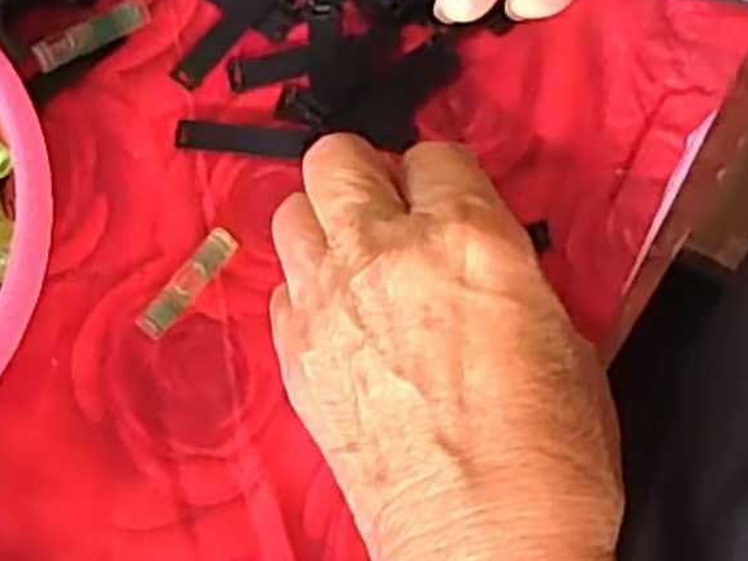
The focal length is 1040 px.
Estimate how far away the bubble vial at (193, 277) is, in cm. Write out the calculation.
Opposite edges: (230, 233), (145, 336)
Physical span ≈ 4.3 cm
Span in the image = √((230 − 145)² + (336 − 233)²) = 134 px
Depth = focal length × physical span ÷ span in the image = 1040 × 4.3 ÷ 134 = 33.4 cm
